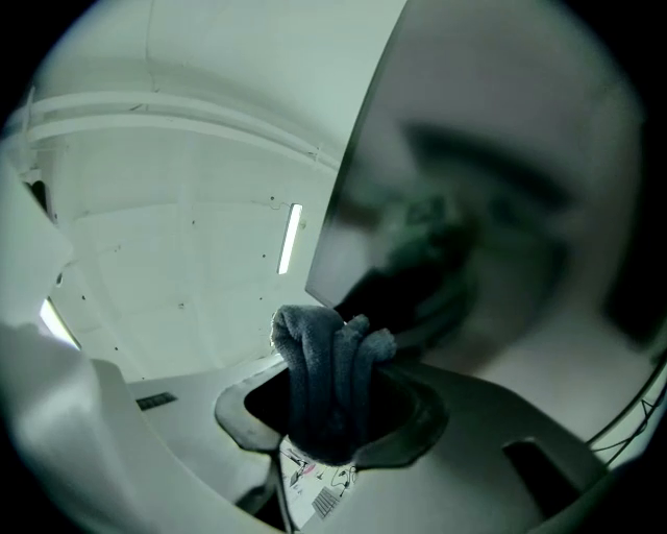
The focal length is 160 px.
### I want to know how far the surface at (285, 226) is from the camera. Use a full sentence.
The depth of the surface at (285, 226) is 9.6 ft.

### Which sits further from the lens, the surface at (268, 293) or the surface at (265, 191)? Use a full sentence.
Of the surface at (265, 191) and the surface at (268, 293), the more remote from the camera is the surface at (268, 293).

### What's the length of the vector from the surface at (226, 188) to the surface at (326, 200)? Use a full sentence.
The direct distance between the surface at (226, 188) and the surface at (326, 200) works out to 6.7 ft.

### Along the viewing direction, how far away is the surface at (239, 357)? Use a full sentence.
The surface at (239, 357) lies at roughly 11.6 ft from the camera.

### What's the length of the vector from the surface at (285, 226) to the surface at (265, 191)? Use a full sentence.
In the real scene, the surface at (285, 226) and the surface at (265, 191) are separated by 2.7 ft, point to point.

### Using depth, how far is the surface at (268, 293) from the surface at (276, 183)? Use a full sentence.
In the real scene, the surface at (268, 293) and the surface at (276, 183) are separated by 7.7 ft, point to point.

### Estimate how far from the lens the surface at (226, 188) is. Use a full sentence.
Relative to the camera, the surface at (226, 188) sits at a depth of 5.7 ft.

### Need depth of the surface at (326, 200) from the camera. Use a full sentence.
Seen from the camera, the surface at (326, 200) lies at a depth of 10.7 ft.

